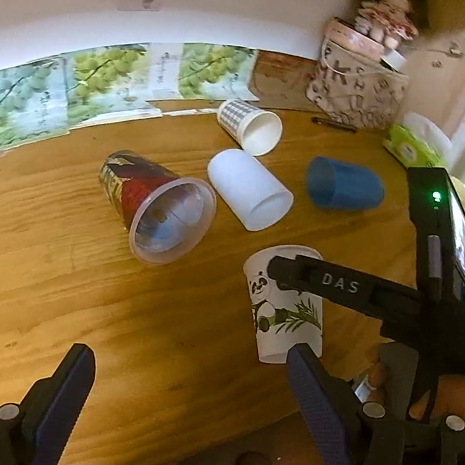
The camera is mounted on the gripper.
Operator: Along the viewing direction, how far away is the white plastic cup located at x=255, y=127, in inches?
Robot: 16.0 inches
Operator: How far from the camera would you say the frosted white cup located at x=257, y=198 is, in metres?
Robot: 0.300 metres
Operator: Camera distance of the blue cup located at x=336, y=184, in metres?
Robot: 0.336 metres
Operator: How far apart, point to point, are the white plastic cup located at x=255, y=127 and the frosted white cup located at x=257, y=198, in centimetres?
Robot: 17.1 centimetres
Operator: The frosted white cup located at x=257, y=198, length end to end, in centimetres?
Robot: 10.3 centimetres
